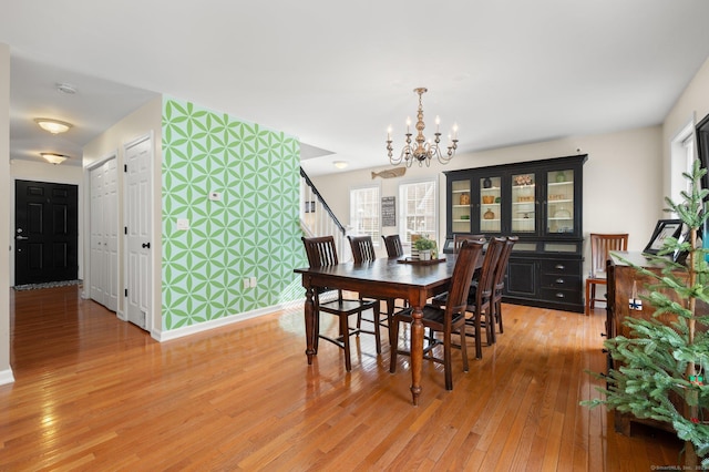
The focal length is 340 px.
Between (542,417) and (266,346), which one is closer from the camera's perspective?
(542,417)

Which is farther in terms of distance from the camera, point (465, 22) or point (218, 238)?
point (218, 238)

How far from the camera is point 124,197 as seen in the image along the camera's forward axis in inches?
158

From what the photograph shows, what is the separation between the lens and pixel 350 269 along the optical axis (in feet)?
9.48

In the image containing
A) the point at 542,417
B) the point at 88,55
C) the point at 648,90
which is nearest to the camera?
the point at 542,417

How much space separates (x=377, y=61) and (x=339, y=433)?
8.57 ft

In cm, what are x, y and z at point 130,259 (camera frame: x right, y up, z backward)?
(-261, -28, -392)

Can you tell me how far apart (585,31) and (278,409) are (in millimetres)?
3193

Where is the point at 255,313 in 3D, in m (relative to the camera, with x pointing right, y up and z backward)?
(-1.25, -0.97, -4.25)

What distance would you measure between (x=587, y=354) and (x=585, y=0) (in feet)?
8.90

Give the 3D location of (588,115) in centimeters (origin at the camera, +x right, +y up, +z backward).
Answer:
(274, 141, -395)

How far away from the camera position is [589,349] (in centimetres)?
309

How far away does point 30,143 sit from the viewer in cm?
508

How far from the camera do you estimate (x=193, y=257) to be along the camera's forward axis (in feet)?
12.0

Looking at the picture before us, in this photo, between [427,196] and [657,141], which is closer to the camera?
[657,141]

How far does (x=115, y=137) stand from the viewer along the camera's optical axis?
4.22 metres

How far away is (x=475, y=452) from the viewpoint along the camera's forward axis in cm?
170

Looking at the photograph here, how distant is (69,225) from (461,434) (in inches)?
322

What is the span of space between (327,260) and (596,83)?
2983mm

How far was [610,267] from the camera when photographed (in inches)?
89.9

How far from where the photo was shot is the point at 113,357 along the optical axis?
2.95 m

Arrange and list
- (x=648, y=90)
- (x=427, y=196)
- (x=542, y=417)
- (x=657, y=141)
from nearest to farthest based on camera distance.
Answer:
(x=542, y=417), (x=648, y=90), (x=657, y=141), (x=427, y=196)

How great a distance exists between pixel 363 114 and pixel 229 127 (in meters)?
1.58
